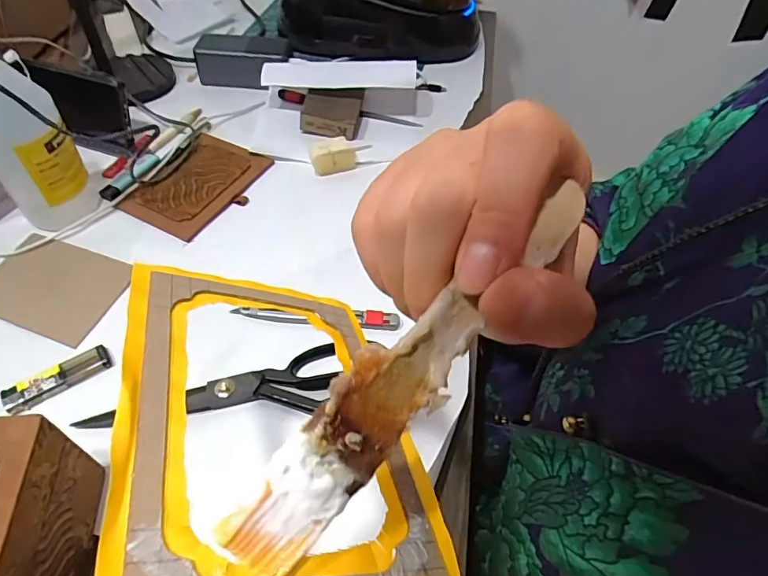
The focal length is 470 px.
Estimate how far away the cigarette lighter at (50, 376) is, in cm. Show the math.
Edges: (3, 406), (109, 352)
Real span: about 9.8 cm
Apparent span = sqrt((109 - 3)^2 + (406 - 352)^2) = 119 px
Depth = focal length * real span / apparent span = 470 * 9.8 / 119 = 38.7 cm
